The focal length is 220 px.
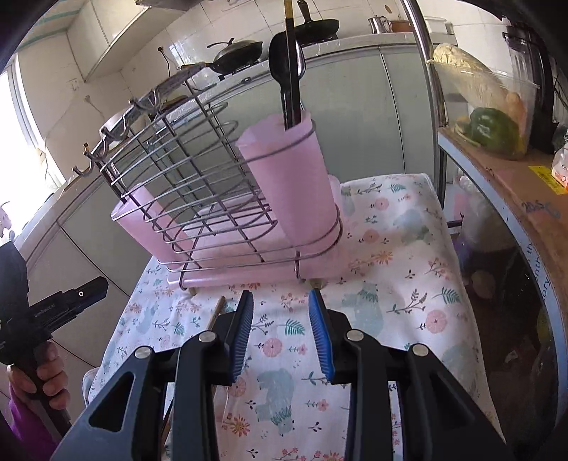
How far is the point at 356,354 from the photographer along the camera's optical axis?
0.071 meters

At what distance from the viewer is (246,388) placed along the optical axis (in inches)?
6.98

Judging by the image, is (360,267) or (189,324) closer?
(360,267)

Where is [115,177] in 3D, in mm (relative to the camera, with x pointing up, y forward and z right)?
(66, 168, -171)

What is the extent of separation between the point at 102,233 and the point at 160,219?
2.297 feet

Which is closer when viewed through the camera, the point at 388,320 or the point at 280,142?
the point at 280,142

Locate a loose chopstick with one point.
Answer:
[216,312]

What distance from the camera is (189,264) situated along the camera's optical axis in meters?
0.293

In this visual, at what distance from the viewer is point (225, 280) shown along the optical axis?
258 mm

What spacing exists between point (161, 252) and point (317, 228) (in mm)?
213

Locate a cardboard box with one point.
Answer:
(525, 198)

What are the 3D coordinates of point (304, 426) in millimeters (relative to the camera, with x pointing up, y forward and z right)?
(-153, 133, 18)

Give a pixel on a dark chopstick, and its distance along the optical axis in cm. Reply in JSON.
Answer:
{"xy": [290, 53], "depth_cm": 12.1}

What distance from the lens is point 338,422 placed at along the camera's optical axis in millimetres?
127

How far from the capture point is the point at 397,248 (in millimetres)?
215

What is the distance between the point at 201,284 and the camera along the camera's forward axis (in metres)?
0.274

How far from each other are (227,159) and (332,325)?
1.090m

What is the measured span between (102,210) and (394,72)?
1.308 metres

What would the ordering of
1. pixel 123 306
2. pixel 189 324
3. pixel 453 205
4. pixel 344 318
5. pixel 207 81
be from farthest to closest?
pixel 207 81 > pixel 123 306 > pixel 453 205 > pixel 189 324 > pixel 344 318

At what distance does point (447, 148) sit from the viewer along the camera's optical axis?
337 mm
